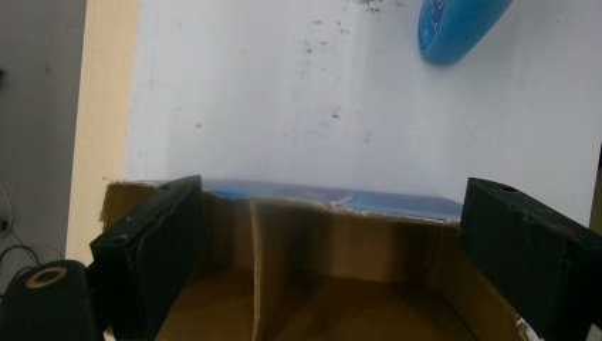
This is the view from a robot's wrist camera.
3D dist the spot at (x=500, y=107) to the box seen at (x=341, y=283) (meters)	0.238
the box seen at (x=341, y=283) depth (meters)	0.311
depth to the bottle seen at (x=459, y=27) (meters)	0.231
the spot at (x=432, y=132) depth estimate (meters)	0.315
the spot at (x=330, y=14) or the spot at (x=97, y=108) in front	spot at (x=330, y=14)
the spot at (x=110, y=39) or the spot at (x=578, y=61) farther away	spot at (x=110, y=39)
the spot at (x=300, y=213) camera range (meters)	0.329
